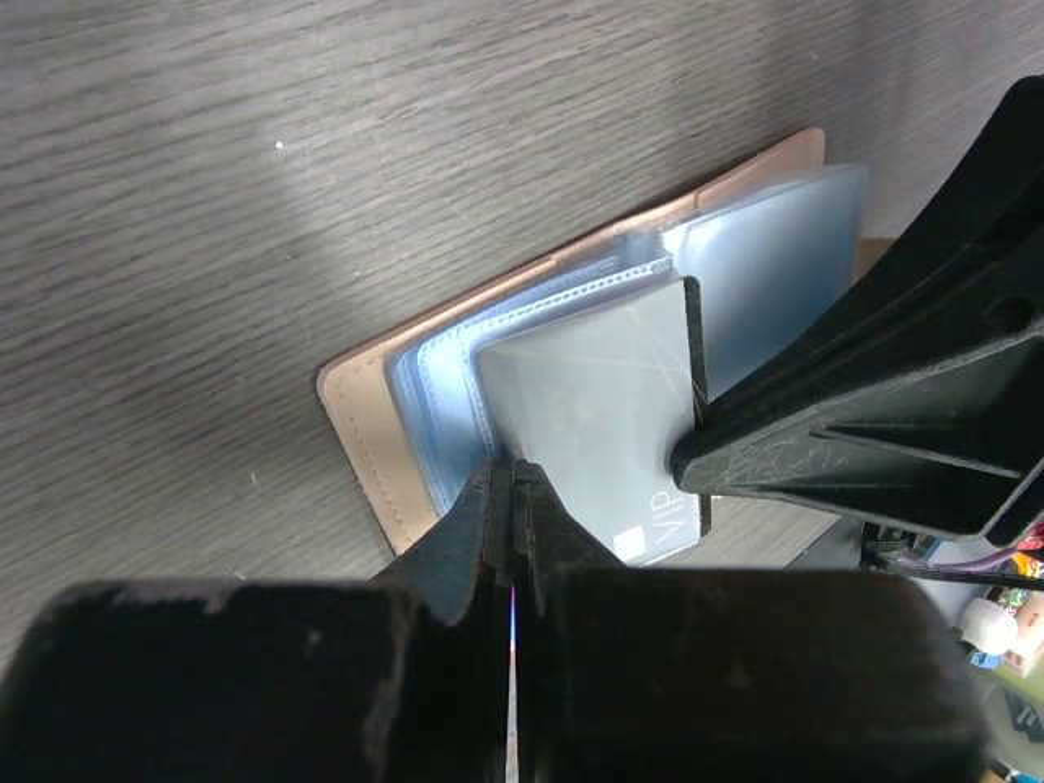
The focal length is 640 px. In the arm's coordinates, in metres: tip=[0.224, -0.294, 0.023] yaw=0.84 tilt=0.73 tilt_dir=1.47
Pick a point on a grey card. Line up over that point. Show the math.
Grey card: at (589, 392)
Spot straight below the gripper: (483, 453)
Error right in the image ≈ 0.020 m
Error up in the image ≈ 0.018 m
Image right, in the arm's axes = (cos(yaw), sin(yaw)) = (cos(0.84), sin(0.84)) = (0.667, 0.745)
Image up, in the arm's axes = (-sin(yaw), cos(yaw)) = (-0.745, 0.667)
Move = error right × image right + error up × image up = 0.020 × (0.667, 0.745) + 0.018 × (-0.745, 0.667) = (0.000, 0.027) m
New position = tip + move = (0.224, -0.294) + (0.000, 0.027) = (0.224, -0.267) m
Distance to move = √(0.000² + 0.027²) = 0.027 m
Lined up before the move (within 0.02 m)? 0.027 ≥ 0.02, so no
